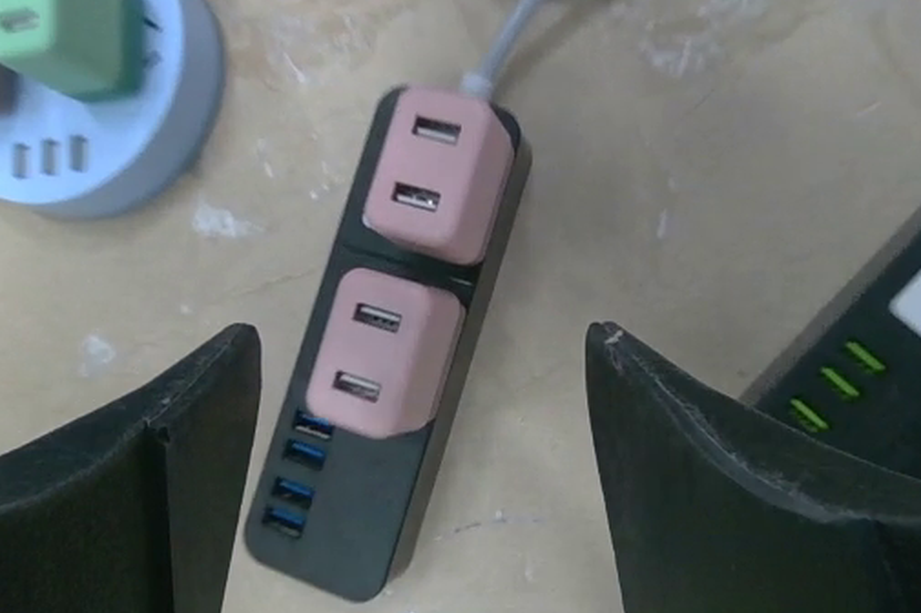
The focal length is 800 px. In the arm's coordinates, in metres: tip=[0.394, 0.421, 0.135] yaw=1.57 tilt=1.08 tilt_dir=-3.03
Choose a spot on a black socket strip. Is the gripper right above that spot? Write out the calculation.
Black socket strip: pixel (382, 506)
Spot straight below the gripper: (501, 361)
Gap right in the image ≈ -0.033 m
Gap up in the image ≈ -0.044 m
Image right, in the arm's axes = (cos(yaw), sin(yaw)) = (cos(1.57), sin(1.57)) = (0.001, 1.000)
Image up, in the arm's axes = (-sin(yaw), cos(yaw)) = (-1.000, 0.001)
Move = gap right × image right + gap up × image up = -0.033 × (0.001, 1.000) + (-0.044) × (-1.000, 0.001) = (0.044, -0.033) m
Goal = tip + move = (0.394, 0.421) + (0.044, -0.033) = (0.438, 0.388) m
Length of the move = √(0.044² + (-0.033)²) = 0.055 m
Lined up (within 0.02 m)? 0.055 ≥ 0.02, so no
